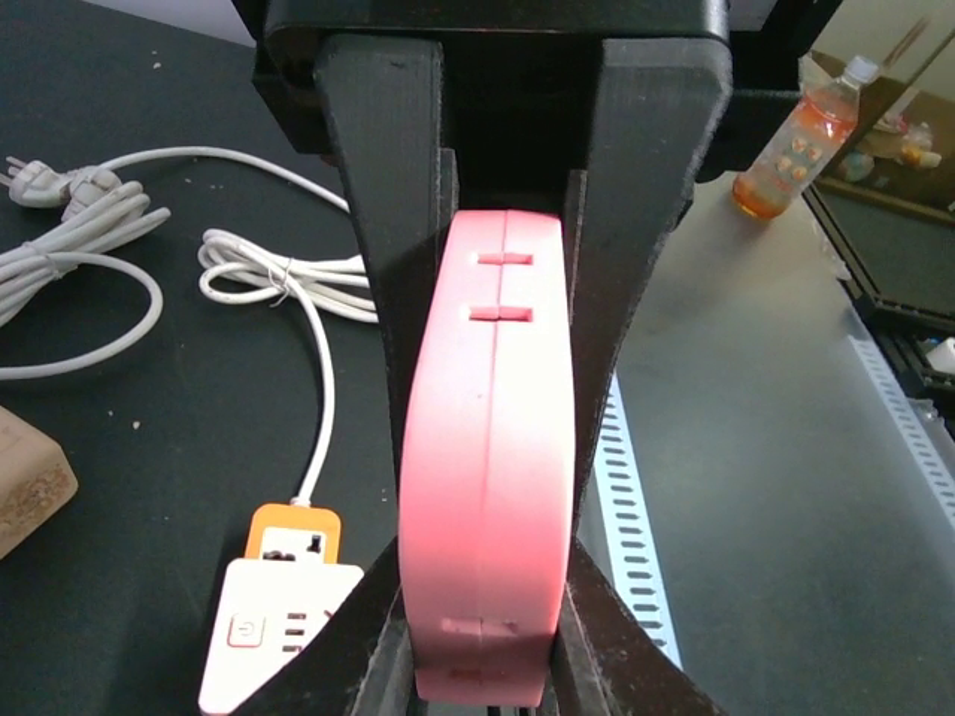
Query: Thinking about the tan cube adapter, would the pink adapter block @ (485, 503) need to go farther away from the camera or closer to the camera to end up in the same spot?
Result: farther
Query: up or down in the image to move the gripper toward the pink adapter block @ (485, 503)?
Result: up
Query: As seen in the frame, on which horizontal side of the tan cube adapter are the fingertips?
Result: right
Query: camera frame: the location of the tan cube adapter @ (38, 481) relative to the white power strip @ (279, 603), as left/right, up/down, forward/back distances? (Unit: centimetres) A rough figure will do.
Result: left by 14, up by 4 and forward by 4
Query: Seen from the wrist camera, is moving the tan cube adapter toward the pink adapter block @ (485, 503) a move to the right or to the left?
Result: right
